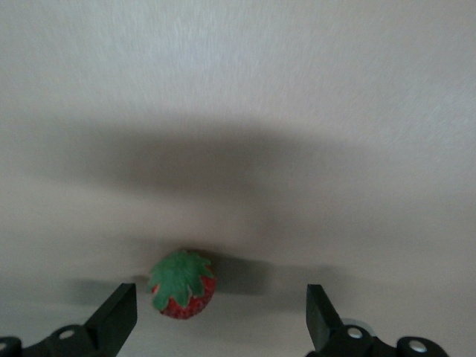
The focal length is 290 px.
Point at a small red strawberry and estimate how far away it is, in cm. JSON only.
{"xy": [182, 282], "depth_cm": 13.0}
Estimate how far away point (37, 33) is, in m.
0.12
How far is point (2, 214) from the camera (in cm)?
13.4
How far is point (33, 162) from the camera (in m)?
0.13
